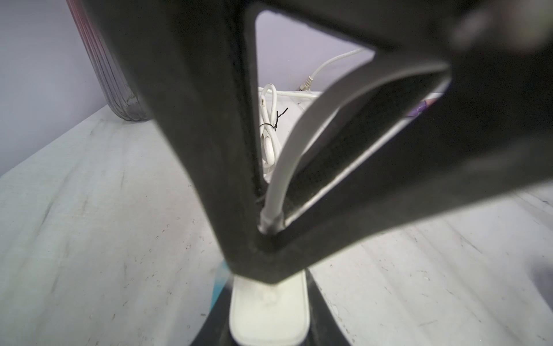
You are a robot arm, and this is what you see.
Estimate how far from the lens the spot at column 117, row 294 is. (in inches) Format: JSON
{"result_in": 5.9}

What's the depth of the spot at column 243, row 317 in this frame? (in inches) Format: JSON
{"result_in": 2.5}

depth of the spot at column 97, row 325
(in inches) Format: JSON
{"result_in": 5.4}

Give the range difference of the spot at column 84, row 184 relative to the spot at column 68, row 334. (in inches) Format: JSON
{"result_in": 3.8}

